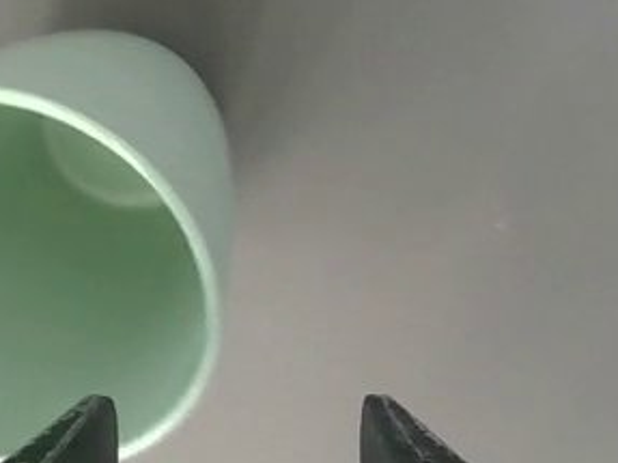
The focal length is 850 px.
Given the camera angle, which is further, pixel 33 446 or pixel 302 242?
pixel 302 242

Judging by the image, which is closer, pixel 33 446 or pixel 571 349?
pixel 33 446

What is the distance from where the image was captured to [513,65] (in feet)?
0.77

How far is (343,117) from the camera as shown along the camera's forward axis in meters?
0.24

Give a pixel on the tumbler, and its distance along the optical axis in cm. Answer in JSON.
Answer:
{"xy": [1, 285], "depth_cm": 19.5}

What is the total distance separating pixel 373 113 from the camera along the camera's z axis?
24.1 cm

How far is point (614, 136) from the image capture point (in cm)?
24.2

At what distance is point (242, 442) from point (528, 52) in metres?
0.16

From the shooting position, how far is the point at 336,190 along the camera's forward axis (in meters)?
0.25

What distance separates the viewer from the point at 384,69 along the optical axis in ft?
0.77

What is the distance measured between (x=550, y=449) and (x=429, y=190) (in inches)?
4.12

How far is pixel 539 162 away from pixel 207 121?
0.10 metres

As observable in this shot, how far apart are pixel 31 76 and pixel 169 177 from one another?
1.17 inches

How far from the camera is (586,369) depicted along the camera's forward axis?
10.76 inches

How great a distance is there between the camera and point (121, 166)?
0.25m

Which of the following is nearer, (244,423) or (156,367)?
(156,367)

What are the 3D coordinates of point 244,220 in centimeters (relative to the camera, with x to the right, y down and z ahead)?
(-2.0, -0.3, 25.5)

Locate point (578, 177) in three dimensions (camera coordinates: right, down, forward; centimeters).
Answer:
(7.6, -1.5, 24.7)
